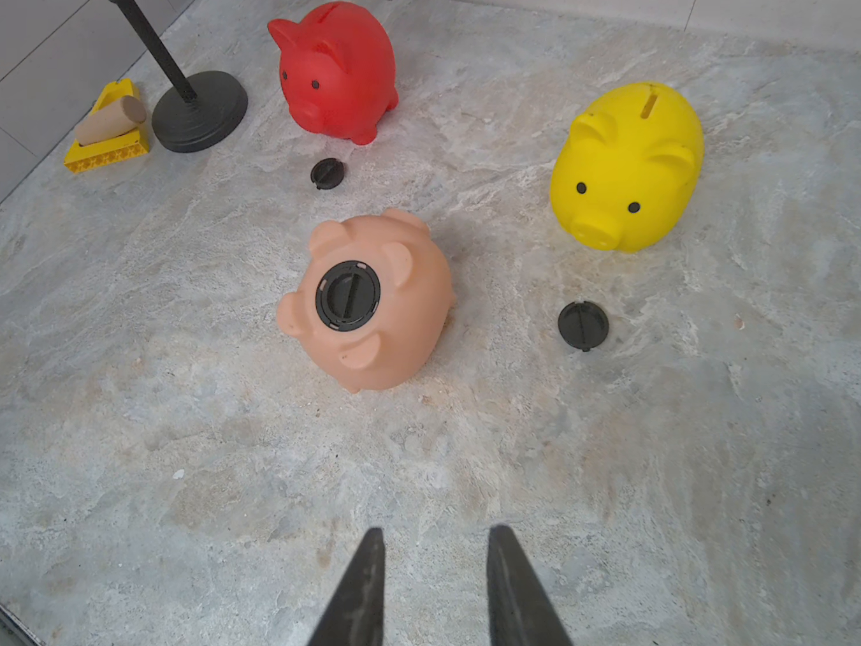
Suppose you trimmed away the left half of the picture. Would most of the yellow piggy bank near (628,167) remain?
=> Yes
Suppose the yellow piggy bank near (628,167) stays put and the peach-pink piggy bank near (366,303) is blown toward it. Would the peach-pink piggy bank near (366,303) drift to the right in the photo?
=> Yes
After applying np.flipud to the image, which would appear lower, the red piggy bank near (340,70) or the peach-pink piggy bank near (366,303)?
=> The red piggy bank
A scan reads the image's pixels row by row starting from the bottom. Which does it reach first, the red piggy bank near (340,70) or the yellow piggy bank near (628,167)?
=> The yellow piggy bank
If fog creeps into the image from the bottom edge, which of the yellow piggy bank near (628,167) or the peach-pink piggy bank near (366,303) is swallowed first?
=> The peach-pink piggy bank
